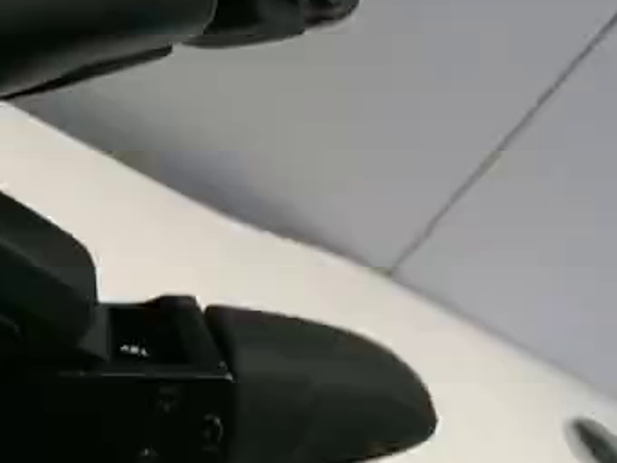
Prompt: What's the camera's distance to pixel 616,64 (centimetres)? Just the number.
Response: 44.7

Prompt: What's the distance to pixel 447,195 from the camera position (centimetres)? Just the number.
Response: 49.2

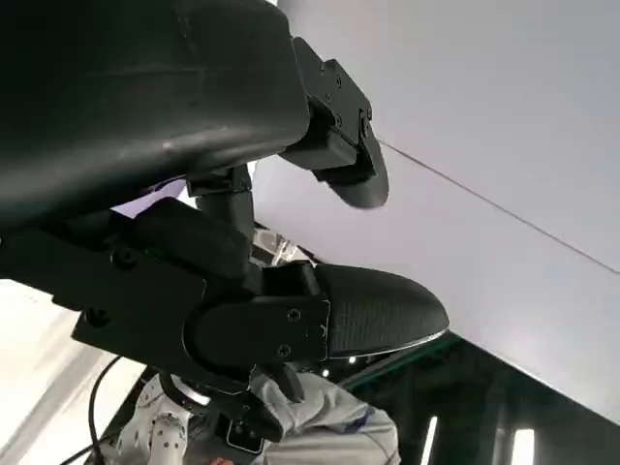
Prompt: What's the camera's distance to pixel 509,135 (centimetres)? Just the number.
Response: 53.8

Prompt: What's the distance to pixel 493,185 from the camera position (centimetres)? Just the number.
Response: 60.2

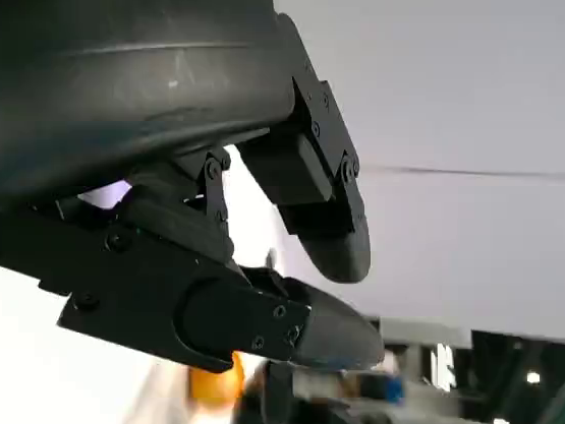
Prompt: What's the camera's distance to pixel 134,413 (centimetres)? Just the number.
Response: 33.1

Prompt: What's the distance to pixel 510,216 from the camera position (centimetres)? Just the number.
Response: 65.5

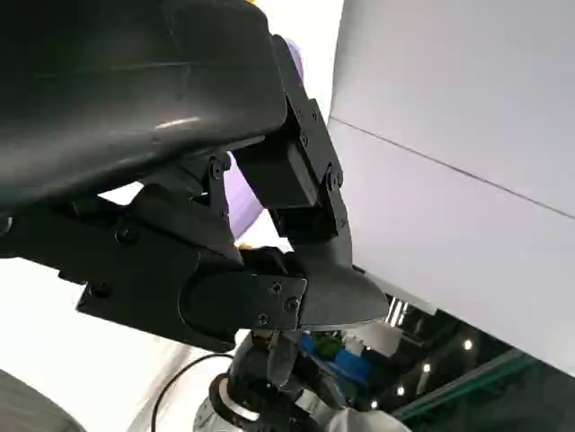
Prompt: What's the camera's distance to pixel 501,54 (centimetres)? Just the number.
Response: 46.4

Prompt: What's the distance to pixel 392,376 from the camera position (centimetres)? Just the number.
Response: 367.6

